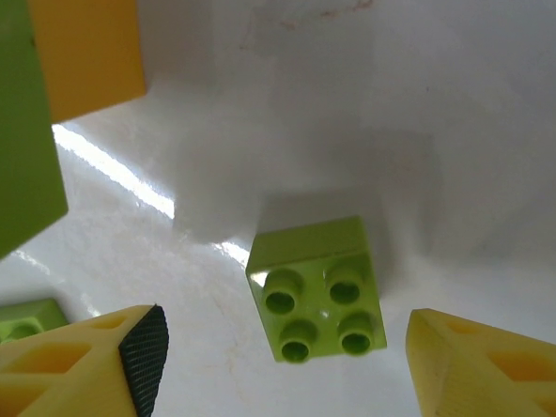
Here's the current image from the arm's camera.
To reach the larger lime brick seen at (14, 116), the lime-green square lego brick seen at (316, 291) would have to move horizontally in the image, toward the left.
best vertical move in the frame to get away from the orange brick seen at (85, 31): down
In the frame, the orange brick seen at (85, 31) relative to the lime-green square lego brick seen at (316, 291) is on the left.
